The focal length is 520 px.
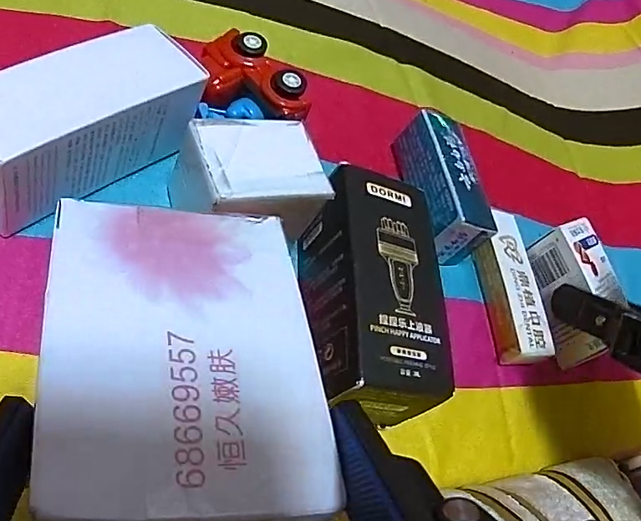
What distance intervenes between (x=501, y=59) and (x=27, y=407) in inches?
18.71

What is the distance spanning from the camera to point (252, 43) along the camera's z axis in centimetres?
20.2

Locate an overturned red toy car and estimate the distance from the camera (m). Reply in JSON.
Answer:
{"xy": [253, 74], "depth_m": 0.199}

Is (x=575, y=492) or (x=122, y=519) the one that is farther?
(x=575, y=492)

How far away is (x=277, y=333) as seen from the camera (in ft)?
0.398

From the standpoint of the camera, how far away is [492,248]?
248 millimetres

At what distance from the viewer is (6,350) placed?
0.435ft

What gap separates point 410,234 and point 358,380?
61 millimetres

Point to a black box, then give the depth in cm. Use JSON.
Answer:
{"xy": [379, 284], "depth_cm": 16.4}

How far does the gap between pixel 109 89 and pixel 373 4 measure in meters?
0.289

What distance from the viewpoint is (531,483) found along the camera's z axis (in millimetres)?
194

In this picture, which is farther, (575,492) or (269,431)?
(575,492)

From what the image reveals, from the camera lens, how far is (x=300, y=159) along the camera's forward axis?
0.172 m

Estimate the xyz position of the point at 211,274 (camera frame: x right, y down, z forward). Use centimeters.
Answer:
(-2.7, 0.4, 12.4)

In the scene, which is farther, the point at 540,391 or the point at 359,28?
the point at 359,28

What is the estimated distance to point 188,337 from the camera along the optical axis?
11.1 cm

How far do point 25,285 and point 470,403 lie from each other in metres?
0.184

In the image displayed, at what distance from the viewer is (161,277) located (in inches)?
4.65

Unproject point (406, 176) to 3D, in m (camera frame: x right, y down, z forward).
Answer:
(0.045, -0.041, 0.258)
